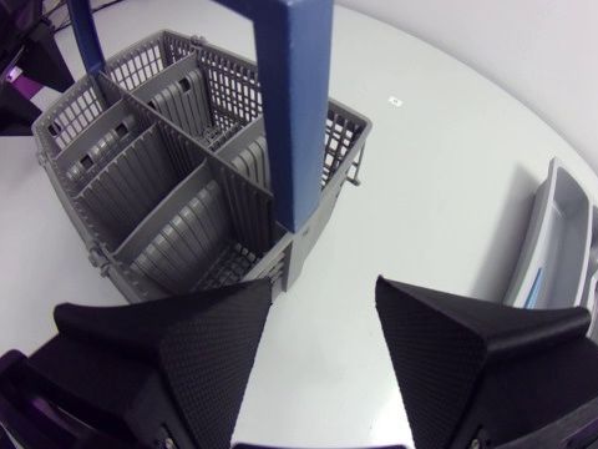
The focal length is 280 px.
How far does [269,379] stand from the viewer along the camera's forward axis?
0.194 metres

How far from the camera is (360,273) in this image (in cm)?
23.7

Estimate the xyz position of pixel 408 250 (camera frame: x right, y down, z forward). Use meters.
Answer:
(0.100, 0.025, 0.248)

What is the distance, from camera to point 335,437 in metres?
0.174

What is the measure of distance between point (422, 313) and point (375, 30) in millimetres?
566

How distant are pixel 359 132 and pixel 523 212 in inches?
11.20

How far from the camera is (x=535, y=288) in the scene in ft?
0.752

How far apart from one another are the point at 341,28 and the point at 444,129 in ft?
0.961

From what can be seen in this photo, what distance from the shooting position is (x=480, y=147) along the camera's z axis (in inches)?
12.67

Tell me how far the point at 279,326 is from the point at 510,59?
1.981 feet

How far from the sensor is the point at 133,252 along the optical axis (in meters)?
0.137

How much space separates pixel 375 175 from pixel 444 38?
1.380ft

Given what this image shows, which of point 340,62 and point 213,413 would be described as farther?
point 340,62

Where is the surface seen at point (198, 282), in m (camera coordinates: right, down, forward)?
(-0.078, 0.045, 0.207)

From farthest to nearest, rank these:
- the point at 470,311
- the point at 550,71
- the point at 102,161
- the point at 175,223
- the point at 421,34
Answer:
1. the point at 421,34
2. the point at 550,71
3. the point at 102,161
4. the point at 175,223
5. the point at 470,311

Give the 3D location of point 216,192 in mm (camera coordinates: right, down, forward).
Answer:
(-51, -19, 167)

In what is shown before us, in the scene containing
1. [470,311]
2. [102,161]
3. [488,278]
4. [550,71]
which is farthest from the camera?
[550,71]

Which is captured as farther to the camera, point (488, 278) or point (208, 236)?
point (488, 278)

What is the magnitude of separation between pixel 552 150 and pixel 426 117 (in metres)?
0.292

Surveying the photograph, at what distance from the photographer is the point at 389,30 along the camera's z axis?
1.503 ft

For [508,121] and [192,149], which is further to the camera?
[508,121]

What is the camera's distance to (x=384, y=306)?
0.100 meters

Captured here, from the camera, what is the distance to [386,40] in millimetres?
433
